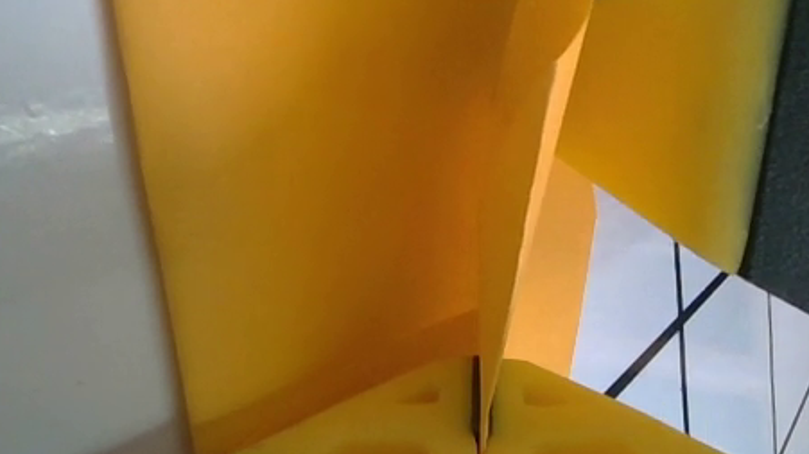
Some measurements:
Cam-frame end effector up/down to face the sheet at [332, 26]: up
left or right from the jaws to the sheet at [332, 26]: left
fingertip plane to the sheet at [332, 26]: 2 cm
